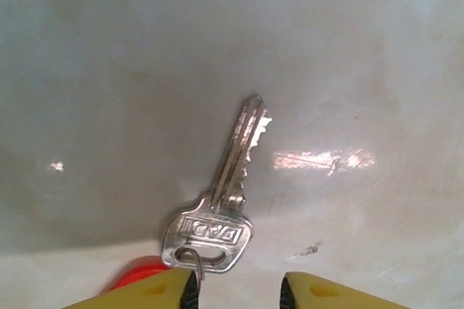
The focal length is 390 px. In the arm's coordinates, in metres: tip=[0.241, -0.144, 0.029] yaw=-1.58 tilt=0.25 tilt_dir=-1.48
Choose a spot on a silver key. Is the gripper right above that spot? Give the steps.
Silver key: pixel (215, 228)
Going straight down, the gripper lands at: (223, 242)
Error right in the image: about -0.002 m
Error up in the image: about 0.006 m
Image right, in the arm's axes = (cos(yaw), sin(yaw)) = (cos(-1.58), sin(-1.58)) = (-0.009, -1.000)
Image up, in the arm's axes = (-sin(yaw), cos(yaw)) = (1.000, -0.009)
Move = error right * image right + error up * image up = -0.002 * (-0.009, -1.000) + 0.006 * (1.000, -0.009) = (0.006, 0.002) m
Goal = tip + move = (0.241, -0.144) + (0.006, 0.002) = (0.247, -0.142) m
Distance to move = sqrt(0.006^2 + 0.002^2) = 0.006 m
Lined up (within 0.02 m)? 0.006 < 0.02, so yes
